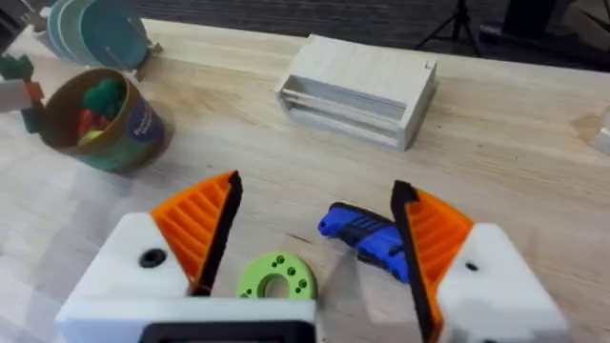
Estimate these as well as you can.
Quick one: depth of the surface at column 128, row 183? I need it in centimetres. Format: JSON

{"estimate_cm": 52.3}

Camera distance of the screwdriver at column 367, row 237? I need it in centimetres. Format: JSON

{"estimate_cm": 36.8}

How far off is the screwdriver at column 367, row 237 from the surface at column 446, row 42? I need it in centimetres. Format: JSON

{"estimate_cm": 146.3}

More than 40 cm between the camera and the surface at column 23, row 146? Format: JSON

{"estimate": true}

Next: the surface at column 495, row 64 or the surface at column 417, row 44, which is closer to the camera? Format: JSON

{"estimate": "surface at column 495, row 64"}

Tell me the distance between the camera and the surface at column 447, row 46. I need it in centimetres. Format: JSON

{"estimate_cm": 155.3}

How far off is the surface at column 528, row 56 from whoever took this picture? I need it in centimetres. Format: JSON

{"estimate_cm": 142.8}

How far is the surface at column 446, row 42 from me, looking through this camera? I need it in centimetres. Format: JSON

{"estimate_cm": 156.5}

